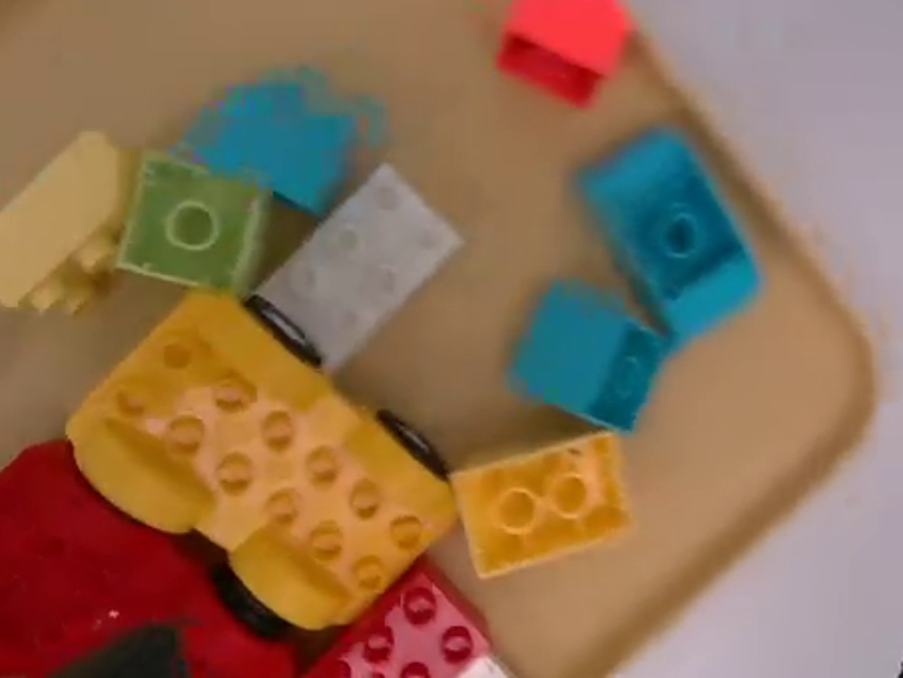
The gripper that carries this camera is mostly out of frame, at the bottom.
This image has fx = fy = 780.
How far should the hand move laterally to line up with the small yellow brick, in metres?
0.001 meters to the left
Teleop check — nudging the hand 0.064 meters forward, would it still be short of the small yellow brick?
Yep
